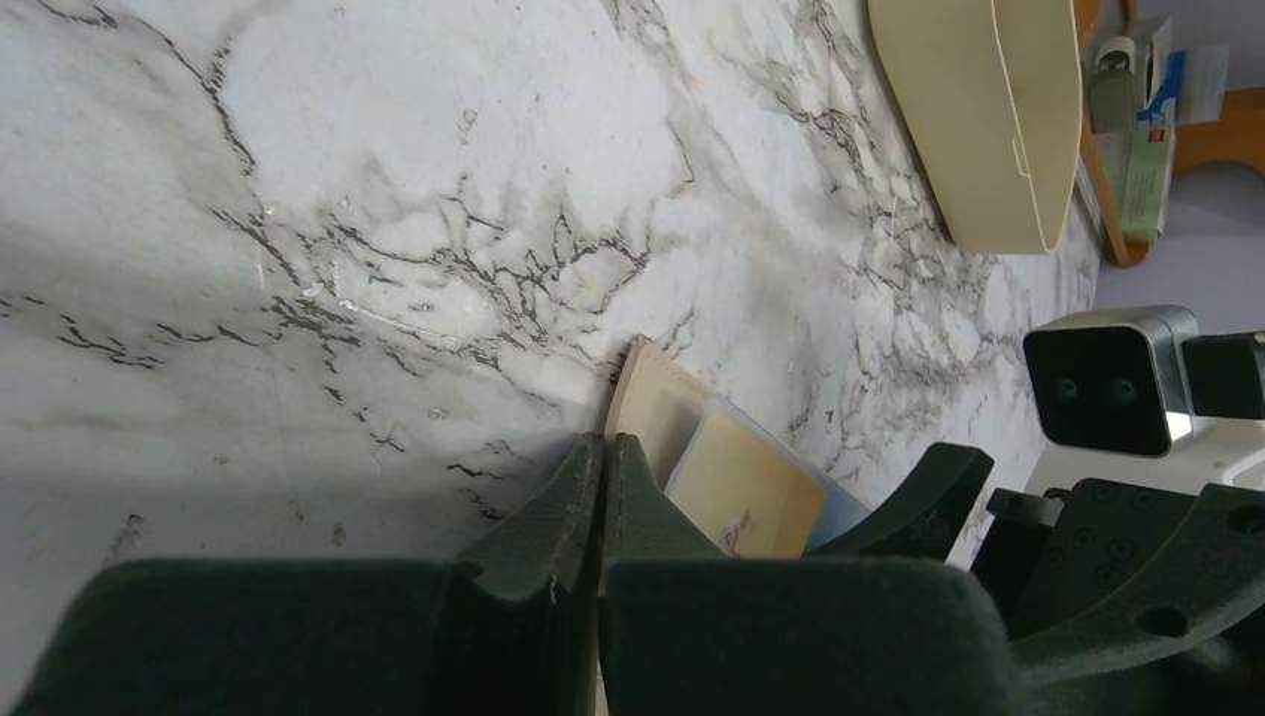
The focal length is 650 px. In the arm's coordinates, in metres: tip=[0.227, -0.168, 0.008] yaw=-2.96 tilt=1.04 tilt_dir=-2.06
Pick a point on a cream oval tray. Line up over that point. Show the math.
Cream oval tray: pixel (977, 55)
Spot straight below the gripper: (589, 443)
Offset right in the image: about 0.144 m
Offset up in the image: about 0.116 m
Image right, in the arm's axes = (cos(yaw), sin(yaw)) = (cos(-2.96), sin(-2.96)) = (-0.984, -0.181)
Image up, in the arm's axes = (-sin(yaw), cos(yaw)) = (0.181, -0.984)
Move = offset right * image right + offset up * image up = 0.144 * (-0.984, -0.181) + 0.116 * (0.181, -0.984) = (-0.121, -0.140) m
Target = tip + move = (0.227, -0.168) + (-0.121, -0.140) = (0.106, -0.308) m
Distance to move = sqrt((-0.121)^2 + (-0.140)^2) = 0.185 m
Lined up before the move (within 0.02 m)? 0.185 >= 0.02, so no
